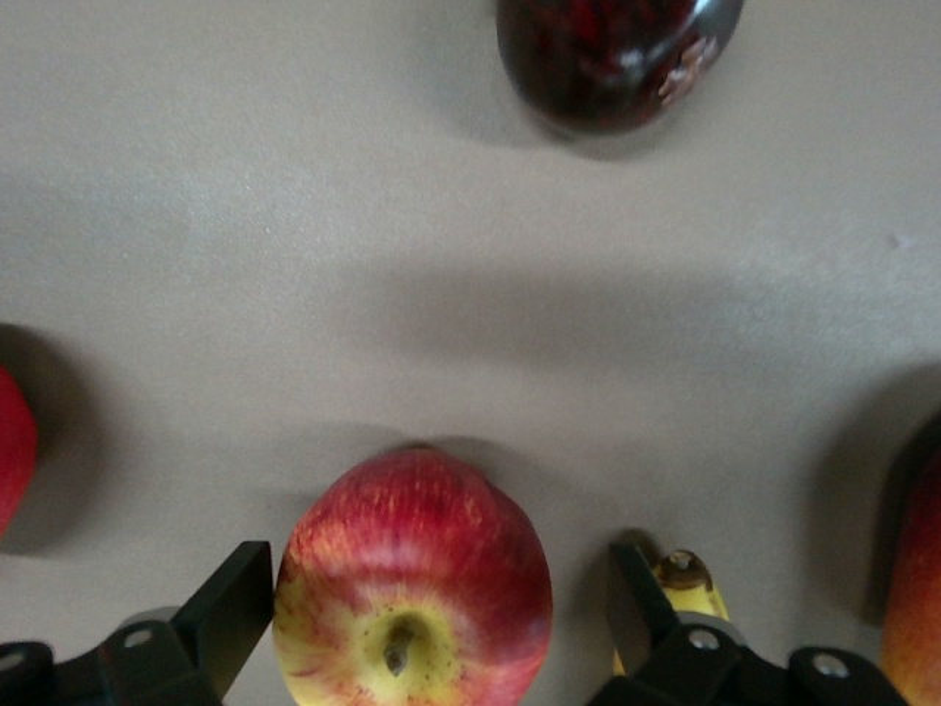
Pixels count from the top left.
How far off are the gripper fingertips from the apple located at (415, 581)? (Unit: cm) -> 3.5
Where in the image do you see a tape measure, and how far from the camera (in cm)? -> Can't see any tape measure.
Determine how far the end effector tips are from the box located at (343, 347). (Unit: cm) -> Not visible.
